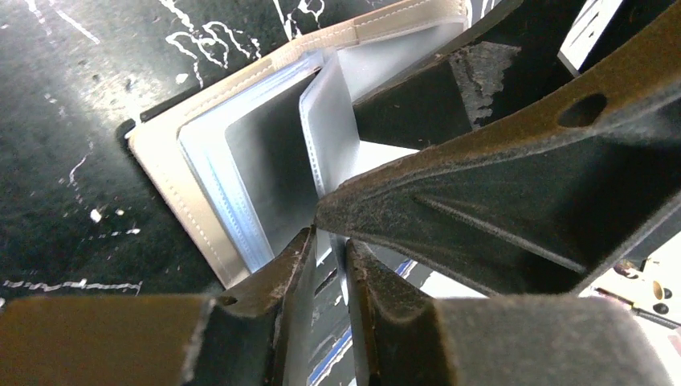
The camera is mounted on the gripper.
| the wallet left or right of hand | left |
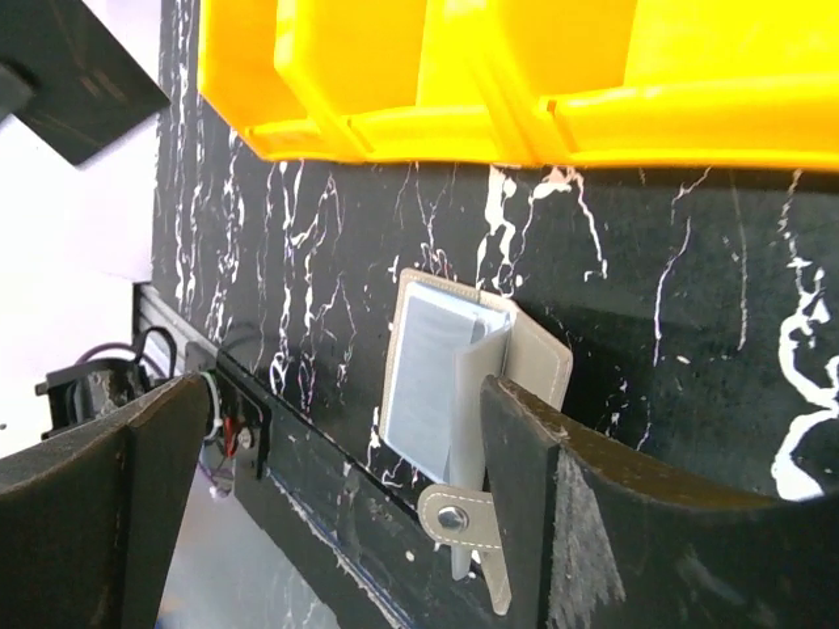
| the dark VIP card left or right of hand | left |
